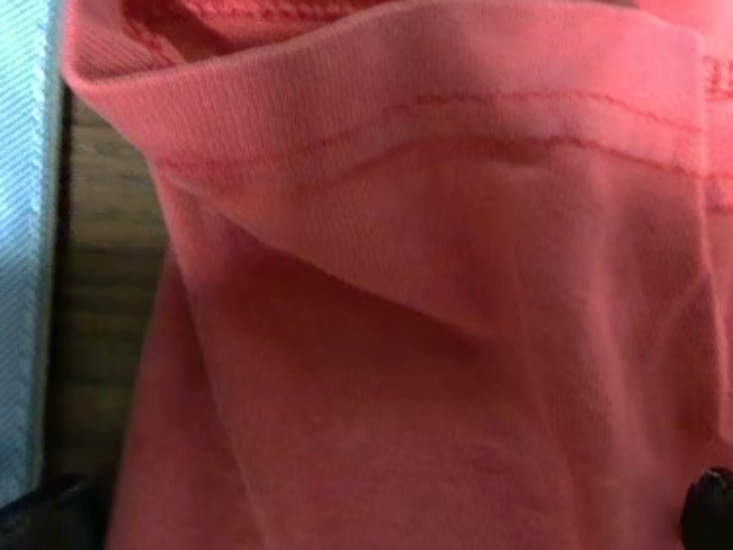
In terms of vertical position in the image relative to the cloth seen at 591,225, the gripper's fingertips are further down.
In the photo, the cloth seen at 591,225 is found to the right of the gripper.
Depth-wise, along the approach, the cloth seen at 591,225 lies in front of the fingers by 0.022 m.
